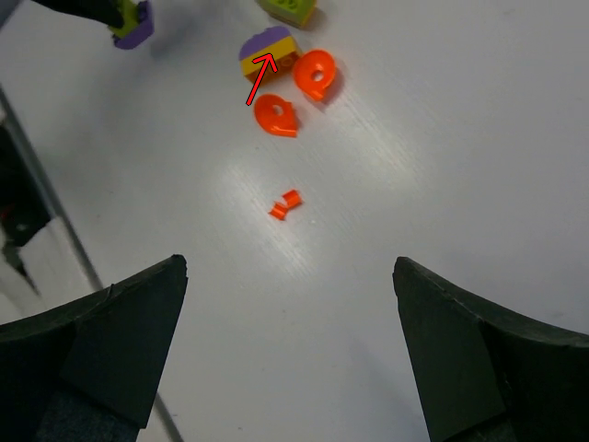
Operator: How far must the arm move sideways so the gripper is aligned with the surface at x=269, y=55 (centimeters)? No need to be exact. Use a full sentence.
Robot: Measured left/right from the fingertips, the surface at x=269, y=55 sits 3cm left.
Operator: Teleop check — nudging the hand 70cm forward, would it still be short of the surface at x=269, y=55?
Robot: no
